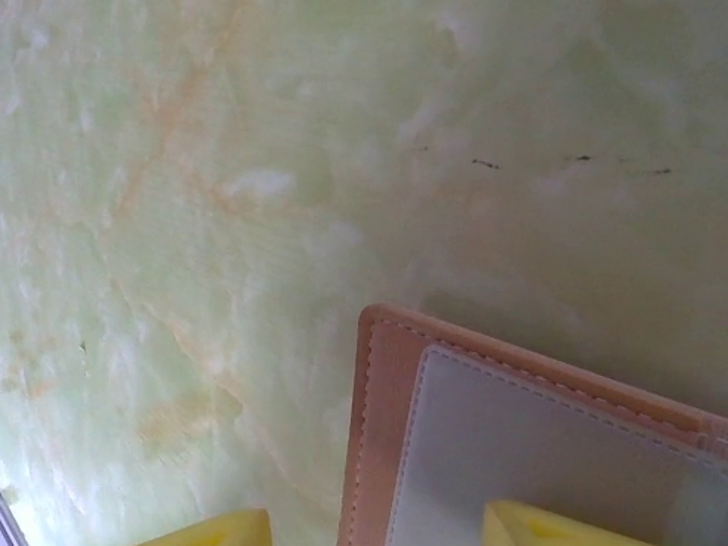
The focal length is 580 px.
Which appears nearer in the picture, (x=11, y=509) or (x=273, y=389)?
(x=273, y=389)

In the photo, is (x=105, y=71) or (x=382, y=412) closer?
(x=382, y=412)

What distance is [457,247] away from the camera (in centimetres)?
10.5

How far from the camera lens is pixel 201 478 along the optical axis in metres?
0.181

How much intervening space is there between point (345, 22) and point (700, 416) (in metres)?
0.096

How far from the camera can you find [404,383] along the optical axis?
103 millimetres

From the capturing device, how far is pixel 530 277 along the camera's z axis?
0.095m

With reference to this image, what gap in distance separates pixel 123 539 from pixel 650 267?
24.0 cm

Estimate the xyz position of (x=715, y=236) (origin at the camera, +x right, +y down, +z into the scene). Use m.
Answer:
(0.046, -0.005, 0.076)

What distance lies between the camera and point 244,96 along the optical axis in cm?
14.6

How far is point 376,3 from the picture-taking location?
0.113m

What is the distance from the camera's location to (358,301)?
0.124 meters

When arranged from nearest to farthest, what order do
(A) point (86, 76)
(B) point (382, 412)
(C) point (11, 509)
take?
(B) point (382, 412) → (A) point (86, 76) → (C) point (11, 509)

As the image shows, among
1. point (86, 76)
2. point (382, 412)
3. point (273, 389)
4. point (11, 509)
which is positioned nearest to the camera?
point (382, 412)

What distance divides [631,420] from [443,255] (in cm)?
4.4

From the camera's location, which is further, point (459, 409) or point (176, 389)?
point (176, 389)

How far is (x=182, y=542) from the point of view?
0.076m

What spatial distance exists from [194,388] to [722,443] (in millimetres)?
147

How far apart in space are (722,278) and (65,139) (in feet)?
0.774

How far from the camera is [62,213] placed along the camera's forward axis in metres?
0.244

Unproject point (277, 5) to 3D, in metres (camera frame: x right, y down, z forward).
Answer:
(-0.020, -0.061, 0.133)

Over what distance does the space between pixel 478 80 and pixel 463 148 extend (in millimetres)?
11

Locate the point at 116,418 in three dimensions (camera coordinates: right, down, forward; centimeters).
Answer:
(-10.0, 5.8, 22.8)
